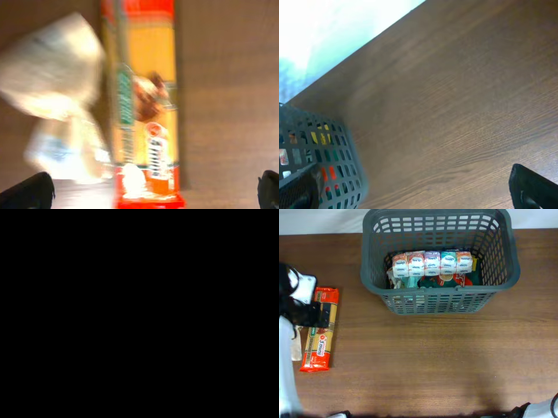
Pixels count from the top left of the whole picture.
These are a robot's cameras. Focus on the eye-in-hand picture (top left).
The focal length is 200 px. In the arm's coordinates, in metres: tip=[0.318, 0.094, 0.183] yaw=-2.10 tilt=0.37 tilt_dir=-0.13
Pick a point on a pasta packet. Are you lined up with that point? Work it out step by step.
Pasta packet: pixel (145, 106)
Spot straight below the gripper: (179, 120)
Gap right in the image ≈ -0.042 m
Gap up in the image ≈ 0.022 m
Image right, in the arm's axes = (cos(yaw), sin(yaw)) = (cos(-2.10), sin(-2.10)) = (-0.505, -0.863)
Image up, in the arm's axes = (-sin(yaw), cos(yaw)) = (0.863, -0.505)
Move = gap right × image right + gap up × image up = -0.042 × (-0.505, -0.863) + 0.022 × (0.863, -0.505) = (0.040, 0.025) m
Goal = tip + move = (0.318, 0.094) + (0.040, 0.025) = (0.358, 0.119) m
Length of the move = √(0.040² + 0.025²) = 0.047 m
Lined up (within 0.02 m)? 0.047 ≥ 0.02, so no
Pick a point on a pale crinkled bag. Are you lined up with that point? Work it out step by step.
Pale crinkled bag: pixel (49, 80)
Spot straight below the gripper: (179, 120)
Gap right in the image ≈ -0.168 m
Gap up in the image ≈ 0.052 m
Image right, in the arm's axes = (cos(yaw), sin(yaw)) = (cos(-2.10), sin(-2.10)) = (-0.505, -0.863)
Image up, in the arm's axes = (-sin(yaw), cos(yaw)) = (0.863, -0.505)
Move = gap right × image right + gap up × image up = -0.168 × (-0.505, -0.863) + 0.052 × (0.863, -0.505) = (0.130, 0.119) m
Goal = tip + move = (0.318, 0.094) + (0.130, 0.119) = (0.448, 0.213) m
Length of the move = √(0.130² + 0.119²) = 0.176 m
Lined up (within 0.02 m)? 0.176 ≥ 0.02, so no
